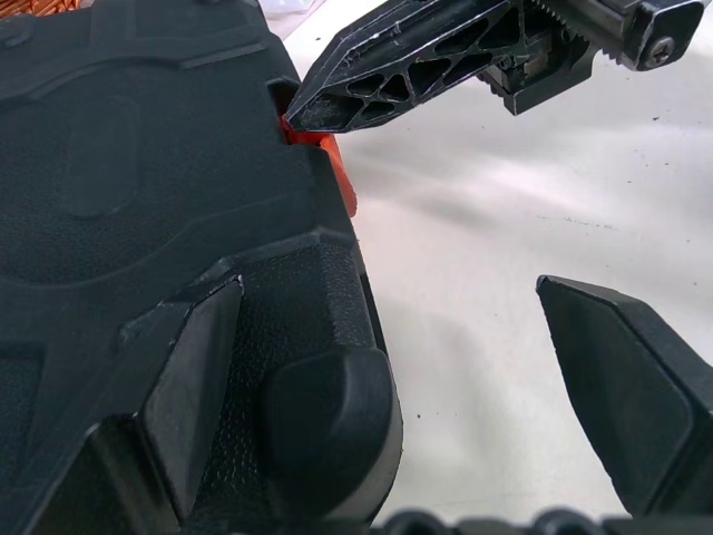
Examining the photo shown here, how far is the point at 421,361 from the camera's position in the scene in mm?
146

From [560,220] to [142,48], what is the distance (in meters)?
0.184

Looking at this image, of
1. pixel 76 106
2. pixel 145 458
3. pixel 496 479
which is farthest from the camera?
pixel 76 106

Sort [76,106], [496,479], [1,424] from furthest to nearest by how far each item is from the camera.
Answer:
[76,106] → [496,479] → [1,424]

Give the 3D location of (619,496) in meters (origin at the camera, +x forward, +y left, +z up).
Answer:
(0.076, -0.047, -0.040)

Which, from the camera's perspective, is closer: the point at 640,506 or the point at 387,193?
the point at 640,506

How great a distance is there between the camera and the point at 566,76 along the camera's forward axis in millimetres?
137

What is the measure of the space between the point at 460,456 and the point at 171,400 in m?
0.092

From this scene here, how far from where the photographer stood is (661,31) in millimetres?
101

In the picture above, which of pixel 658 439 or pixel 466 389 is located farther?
pixel 466 389

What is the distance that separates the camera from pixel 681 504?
63 millimetres

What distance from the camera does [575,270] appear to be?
0.163m

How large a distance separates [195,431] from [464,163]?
16.6cm

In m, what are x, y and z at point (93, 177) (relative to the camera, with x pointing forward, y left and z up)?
(0.136, 0.083, 0.029)

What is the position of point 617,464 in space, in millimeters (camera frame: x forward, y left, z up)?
(76, -46, -34)

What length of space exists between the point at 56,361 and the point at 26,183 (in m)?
0.071

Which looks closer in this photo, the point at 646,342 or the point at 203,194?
the point at 646,342

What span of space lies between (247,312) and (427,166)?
0.127 meters

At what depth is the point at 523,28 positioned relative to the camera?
11.7 cm

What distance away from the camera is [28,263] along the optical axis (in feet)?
0.393

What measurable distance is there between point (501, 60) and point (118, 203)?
4.75 inches

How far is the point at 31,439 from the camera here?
0.092 meters

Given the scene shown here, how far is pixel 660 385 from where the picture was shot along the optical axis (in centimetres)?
6.5
